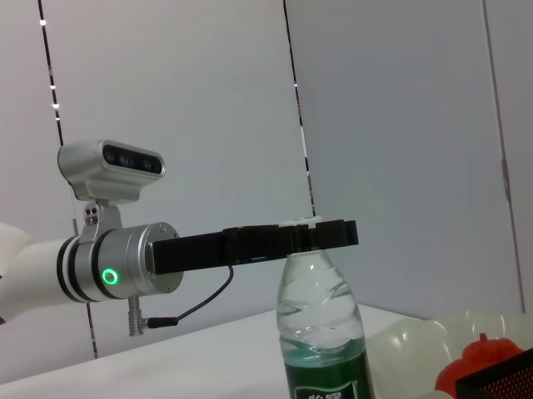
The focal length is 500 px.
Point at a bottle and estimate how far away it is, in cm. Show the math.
Position in the image: (319, 317)
Endpoints: (280, 334), (361, 321)
Size in pixels = sqrt((361 - 280)**2 + (334 - 321)**2) = 82 px
Real size ~ 5.8 cm
Distance = focal length * real size / size in pixels = 500 * 5.8 / 82 = 35.4 cm
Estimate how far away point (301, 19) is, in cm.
87.7
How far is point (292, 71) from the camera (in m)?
0.921
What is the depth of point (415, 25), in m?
0.657
